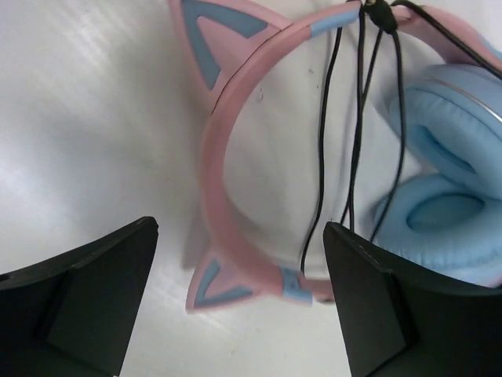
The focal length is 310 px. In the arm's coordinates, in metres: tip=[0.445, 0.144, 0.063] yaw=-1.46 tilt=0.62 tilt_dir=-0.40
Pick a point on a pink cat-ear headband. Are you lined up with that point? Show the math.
Pink cat-ear headband: at (234, 39)
Where the gripper would land if lowered vertically: (226, 207)
Gap right in the image: about 0.003 m
Gap up in the image: about 0.083 m
Image right, in the arm's axes = (cos(yaw), sin(yaw)) = (cos(-1.46), sin(-1.46)) = (0.111, -0.994)
Image up, in the arm's axes = (-sin(yaw), cos(yaw)) = (0.994, 0.111)
Move = gap right * image right + gap up * image up = 0.003 * (0.111, -0.994) + 0.083 * (0.994, 0.111) = (0.083, 0.006) m
Goal = tip + move = (0.445, 0.144) + (0.083, 0.006) = (0.528, 0.150) m
Distance to move = sqrt(0.083^2 + 0.006^2) = 0.083 m
Lined up (within 0.02 m)? 0.083 >= 0.02, so no
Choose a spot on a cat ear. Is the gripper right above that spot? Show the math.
Cat ear: at (216, 287)
Where the gripper would land if lowered vertically: (226, 207)
Gap right in the image: about -0.008 m
Gap up in the image: about -0.049 m
Image right, in the arm's axes = (cos(yaw), sin(yaw)) = (cos(-1.46), sin(-1.46)) = (0.111, -0.994)
Image up, in the arm's axes = (-sin(yaw), cos(yaw)) = (0.994, 0.111)
Move = gap right * image right + gap up * image up = -0.008 * (0.111, -0.994) + (-0.049) * (0.994, 0.111) = (-0.050, 0.003) m
Goal = tip + move = (0.445, 0.144) + (-0.050, 0.003) = (0.395, 0.147) m
Distance to move = sqrt((-0.050)^2 + 0.003^2) = 0.050 m
Lined up (within 0.02 m)? 0.050 >= 0.02, so no
